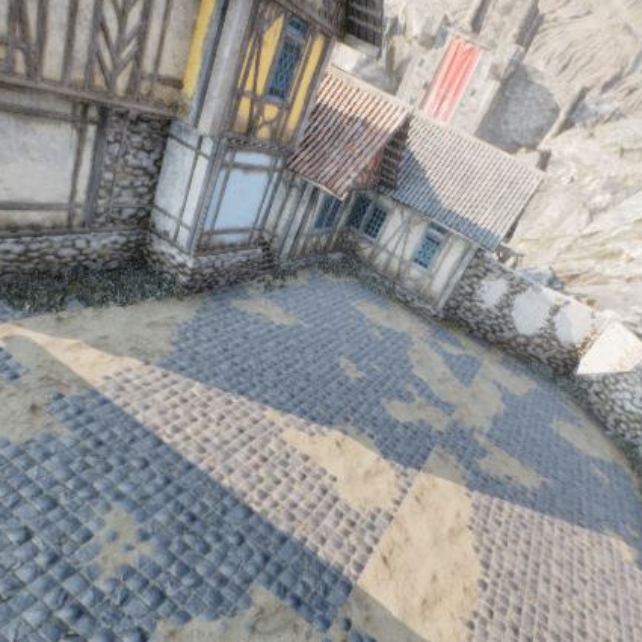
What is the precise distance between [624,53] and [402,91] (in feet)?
164

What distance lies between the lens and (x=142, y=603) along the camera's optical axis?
573 centimetres

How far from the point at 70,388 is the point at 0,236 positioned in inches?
147

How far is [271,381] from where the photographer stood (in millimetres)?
11221

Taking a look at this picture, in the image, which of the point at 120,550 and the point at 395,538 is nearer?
the point at 120,550

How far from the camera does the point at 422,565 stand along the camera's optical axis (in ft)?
26.2

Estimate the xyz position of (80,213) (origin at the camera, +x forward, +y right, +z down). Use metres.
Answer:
(11.42, -5.39, -2.32)

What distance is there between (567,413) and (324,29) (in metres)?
14.2

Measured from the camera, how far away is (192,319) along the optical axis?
40.3 feet

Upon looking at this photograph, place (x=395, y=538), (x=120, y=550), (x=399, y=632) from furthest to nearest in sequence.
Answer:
(x=395, y=538) > (x=399, y=632) > (x=120, y=550)

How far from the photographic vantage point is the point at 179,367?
33.8 feet

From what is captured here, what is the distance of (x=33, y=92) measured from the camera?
9.35m

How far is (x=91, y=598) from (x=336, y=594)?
11.1ft

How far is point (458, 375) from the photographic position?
15939mm

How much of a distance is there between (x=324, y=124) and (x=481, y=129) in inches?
1541

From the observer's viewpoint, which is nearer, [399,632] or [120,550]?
[120,550]

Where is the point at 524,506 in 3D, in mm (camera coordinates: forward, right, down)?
(10788, 4806, 4402)

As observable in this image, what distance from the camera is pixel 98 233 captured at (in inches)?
474

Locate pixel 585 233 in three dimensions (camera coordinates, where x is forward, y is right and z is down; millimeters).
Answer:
(36484, 19700, -6276)

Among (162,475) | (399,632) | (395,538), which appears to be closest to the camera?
(399,632)

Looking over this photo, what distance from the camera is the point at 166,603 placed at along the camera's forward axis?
583cm

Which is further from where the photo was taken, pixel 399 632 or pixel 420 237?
pixel 420 237

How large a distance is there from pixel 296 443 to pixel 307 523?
200cm
